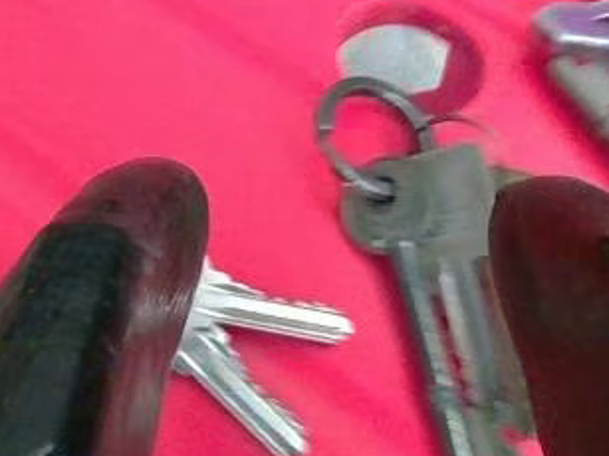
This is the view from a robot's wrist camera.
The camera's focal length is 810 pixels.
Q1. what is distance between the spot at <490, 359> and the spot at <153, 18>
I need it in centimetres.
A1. roughly 10.4 cm

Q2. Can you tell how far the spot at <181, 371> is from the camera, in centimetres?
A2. Somewhere near 14.6 cm.

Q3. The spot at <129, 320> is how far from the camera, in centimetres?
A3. Close to 6.6 cm.

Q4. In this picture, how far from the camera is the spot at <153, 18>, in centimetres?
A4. Approximately 17.9 cm.

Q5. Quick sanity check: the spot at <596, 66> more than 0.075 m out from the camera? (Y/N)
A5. Y

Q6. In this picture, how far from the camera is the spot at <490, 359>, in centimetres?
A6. About 14.4 cm from the camera.

